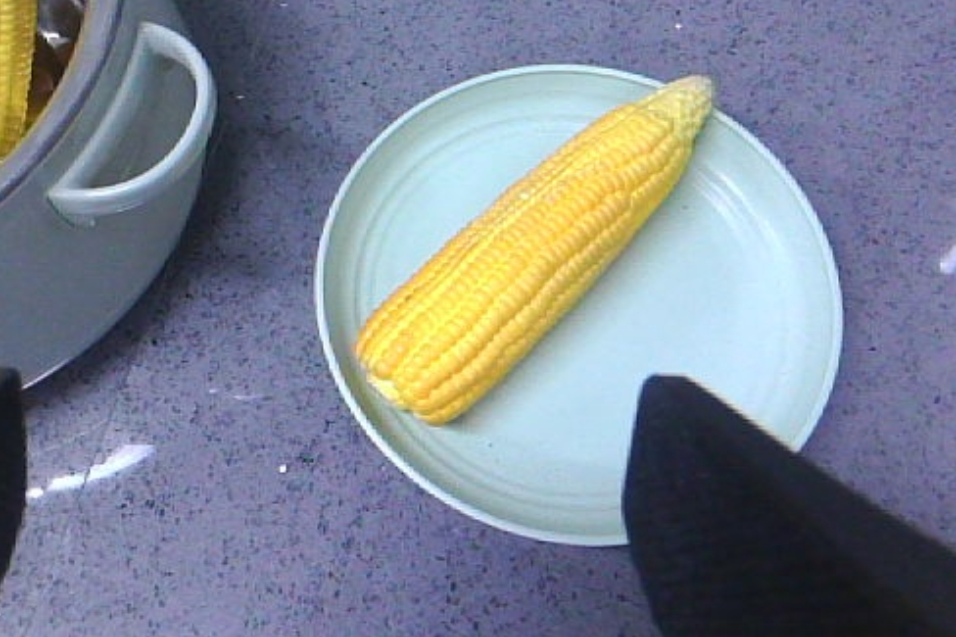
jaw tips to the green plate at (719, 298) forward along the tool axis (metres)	0.242
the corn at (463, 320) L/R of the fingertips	right
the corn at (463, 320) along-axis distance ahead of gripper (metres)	0.211
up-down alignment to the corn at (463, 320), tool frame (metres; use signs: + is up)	-0.095
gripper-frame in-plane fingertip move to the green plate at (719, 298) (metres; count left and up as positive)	-0.153, -0.102
